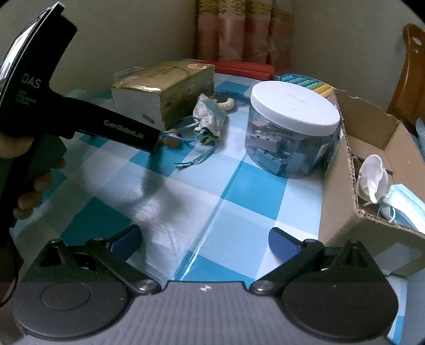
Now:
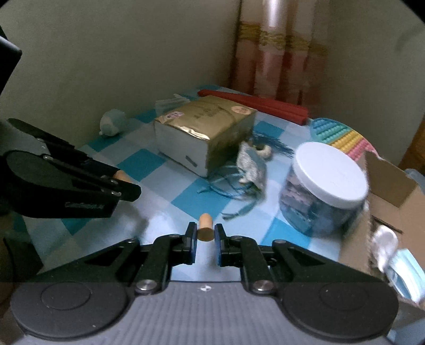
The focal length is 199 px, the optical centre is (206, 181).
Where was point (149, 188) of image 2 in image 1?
[108, 151]
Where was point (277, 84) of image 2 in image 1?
[241, 49]
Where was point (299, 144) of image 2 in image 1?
hidden
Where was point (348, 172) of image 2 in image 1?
[315, 103]
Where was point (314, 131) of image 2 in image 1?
hidden
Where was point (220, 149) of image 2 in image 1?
[176, 102]
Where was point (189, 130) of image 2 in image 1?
[141, 87]
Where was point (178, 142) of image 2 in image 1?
[134, 102]
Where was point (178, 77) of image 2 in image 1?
[139, 54]
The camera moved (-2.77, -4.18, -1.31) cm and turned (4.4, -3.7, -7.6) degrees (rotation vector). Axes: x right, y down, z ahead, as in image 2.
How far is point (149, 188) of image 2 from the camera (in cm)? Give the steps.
Match in image 1: (108, 151)
Lens distortion: too large to triangulate
Depth by eye ≈ 23.9 cm
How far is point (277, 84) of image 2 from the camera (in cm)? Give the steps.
Match in image 1: (241, 49)
Lens distortion: too large to triangulate
Depth by eye ≈ 50.8 cm
